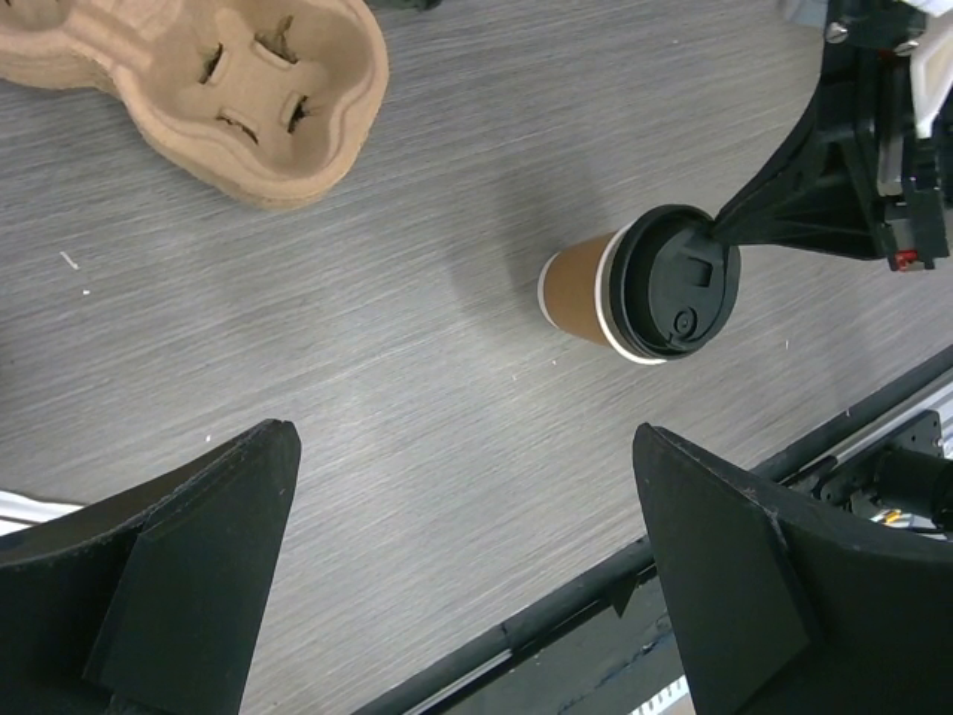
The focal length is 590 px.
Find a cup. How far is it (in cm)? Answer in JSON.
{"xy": [574, 291], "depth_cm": 36.5}
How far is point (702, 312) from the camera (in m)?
0.330
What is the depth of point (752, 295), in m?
0.513
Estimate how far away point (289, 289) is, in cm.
35.2
